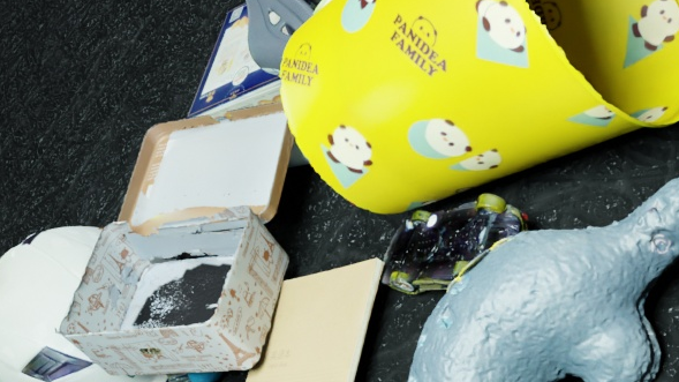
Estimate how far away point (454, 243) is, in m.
0.819
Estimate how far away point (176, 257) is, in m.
0.959
